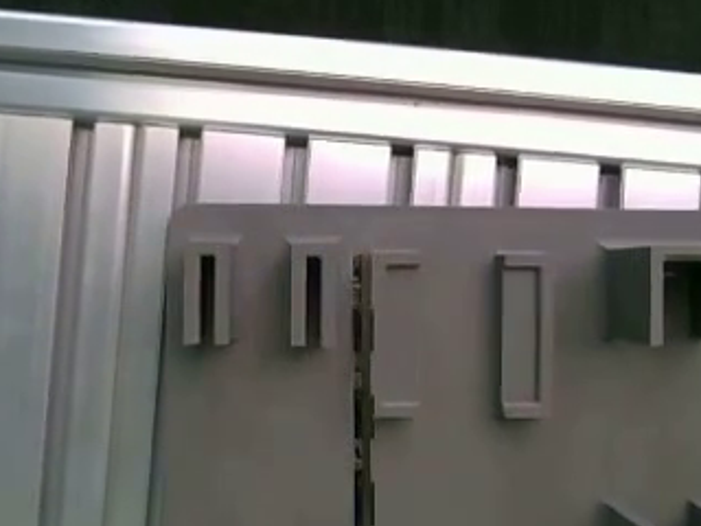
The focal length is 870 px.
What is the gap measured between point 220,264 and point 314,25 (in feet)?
2.936

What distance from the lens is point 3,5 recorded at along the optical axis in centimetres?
109.3

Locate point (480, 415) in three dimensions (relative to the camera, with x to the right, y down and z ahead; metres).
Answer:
(0.047, 0.055, 0.320)

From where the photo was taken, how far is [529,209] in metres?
0.322

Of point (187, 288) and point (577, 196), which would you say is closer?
point (187, 288)

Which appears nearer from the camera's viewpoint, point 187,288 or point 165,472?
point 187,288

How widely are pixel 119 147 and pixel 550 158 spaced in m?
0.161

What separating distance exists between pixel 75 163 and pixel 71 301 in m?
0.051

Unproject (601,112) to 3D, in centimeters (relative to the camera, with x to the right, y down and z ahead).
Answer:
(9.5, -5.7, 33.4)

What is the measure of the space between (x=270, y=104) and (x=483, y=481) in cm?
15.9

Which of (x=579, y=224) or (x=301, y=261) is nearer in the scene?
(x=301, y=261)

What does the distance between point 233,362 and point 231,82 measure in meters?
0.105

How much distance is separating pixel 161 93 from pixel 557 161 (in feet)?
0.493

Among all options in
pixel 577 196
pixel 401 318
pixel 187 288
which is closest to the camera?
pixel 187 288

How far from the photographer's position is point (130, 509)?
31.6 cm

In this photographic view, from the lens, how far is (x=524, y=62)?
1.080 feet

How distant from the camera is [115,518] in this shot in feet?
1.036

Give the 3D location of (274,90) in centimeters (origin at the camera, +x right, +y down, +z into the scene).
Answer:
(-2.8, -6.4, 32.3)

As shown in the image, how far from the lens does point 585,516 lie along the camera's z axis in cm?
32.2

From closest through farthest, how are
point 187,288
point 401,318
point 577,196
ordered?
point 187,288
point 401,318
point 577,196

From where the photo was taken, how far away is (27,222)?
12.31 inches

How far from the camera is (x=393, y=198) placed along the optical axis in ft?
1.071

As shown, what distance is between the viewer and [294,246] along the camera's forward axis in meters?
0.294
